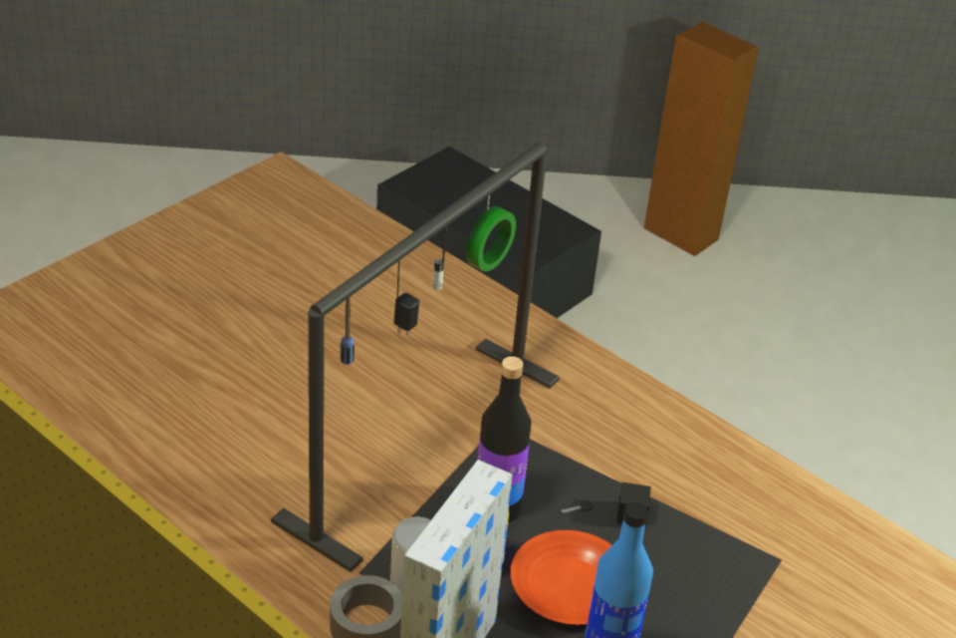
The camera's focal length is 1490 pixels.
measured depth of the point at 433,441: 247 centimetres
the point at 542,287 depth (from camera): 408 centimetres
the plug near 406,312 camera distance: 216 centimetres
